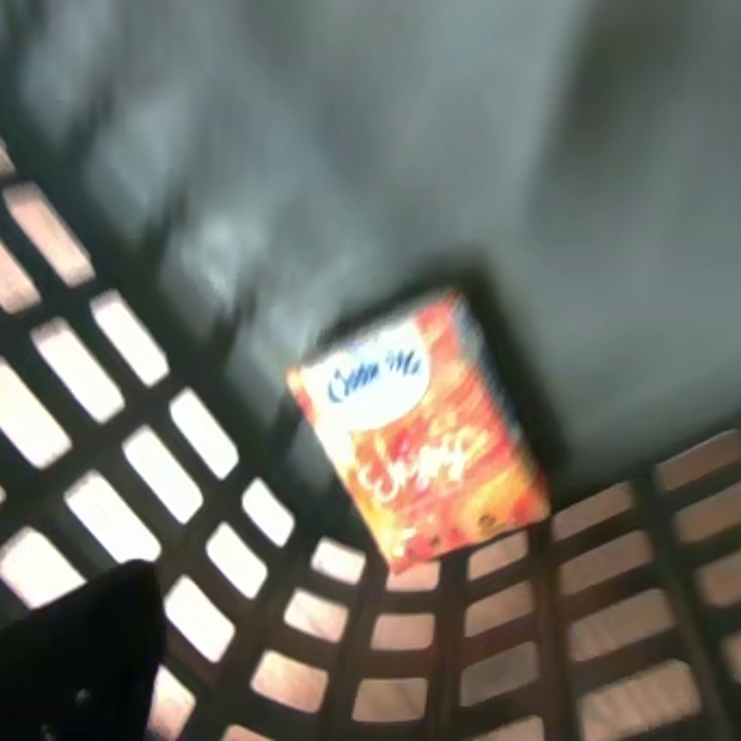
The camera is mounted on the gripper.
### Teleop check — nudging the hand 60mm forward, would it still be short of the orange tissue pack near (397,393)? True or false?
true

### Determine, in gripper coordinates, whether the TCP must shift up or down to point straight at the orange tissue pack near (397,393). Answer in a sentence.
Move the gripper down.

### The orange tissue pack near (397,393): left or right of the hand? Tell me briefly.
Left for the orange tissue pack near (397,393).

